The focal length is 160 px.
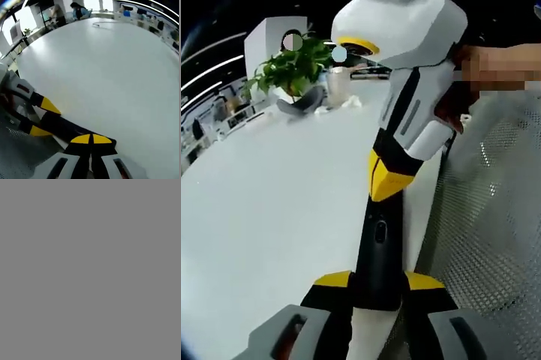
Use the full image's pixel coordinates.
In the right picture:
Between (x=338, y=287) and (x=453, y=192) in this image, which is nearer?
(x=338, y=287)

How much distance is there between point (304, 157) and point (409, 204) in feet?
0.67

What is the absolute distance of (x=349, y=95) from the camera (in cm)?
50.5

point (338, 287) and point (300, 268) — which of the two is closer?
point (338, 287)

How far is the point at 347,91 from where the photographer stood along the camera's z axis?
48.8 centimetres

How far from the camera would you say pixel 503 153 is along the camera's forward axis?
0.11 m

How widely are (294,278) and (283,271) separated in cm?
1.5

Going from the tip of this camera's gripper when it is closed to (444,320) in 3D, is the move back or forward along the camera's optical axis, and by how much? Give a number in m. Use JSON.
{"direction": "back", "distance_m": 0.079}

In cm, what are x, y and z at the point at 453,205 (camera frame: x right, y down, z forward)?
(10.5, 2.8, 15.7)

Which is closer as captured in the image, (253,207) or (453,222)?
(453,222)

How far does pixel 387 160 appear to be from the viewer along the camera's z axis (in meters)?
0.12

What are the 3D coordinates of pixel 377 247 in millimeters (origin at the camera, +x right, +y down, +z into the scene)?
(13, 57, 125)

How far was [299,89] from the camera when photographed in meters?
0.48

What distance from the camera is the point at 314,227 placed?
0.17 metres

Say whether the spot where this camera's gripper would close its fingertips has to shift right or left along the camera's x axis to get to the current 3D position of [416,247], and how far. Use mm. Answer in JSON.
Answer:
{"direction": "right", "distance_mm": 38}

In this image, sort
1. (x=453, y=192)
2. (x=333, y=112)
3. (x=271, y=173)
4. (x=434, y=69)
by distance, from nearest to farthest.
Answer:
(x=434, y=69) → (x=453, y=192) → (x=271, y=173) → (x=333, y=112)

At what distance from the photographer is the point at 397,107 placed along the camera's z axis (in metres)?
0.12

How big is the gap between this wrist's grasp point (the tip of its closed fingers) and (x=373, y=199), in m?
0.05

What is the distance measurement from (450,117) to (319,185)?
179 mm

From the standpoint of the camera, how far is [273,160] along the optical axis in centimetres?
29.1

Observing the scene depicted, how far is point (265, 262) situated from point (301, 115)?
0.50 metres

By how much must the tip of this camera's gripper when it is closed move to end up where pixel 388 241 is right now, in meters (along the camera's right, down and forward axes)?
(0.011, -0.008, 0.010)

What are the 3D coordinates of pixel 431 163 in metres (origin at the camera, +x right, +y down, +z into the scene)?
(0.106, -0.026, 0.225)

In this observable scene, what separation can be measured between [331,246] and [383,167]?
0.301 ft

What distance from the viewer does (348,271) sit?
0.10 meters

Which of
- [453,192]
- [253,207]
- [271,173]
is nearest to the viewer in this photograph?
[453,192]

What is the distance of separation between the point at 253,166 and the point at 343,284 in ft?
1.06
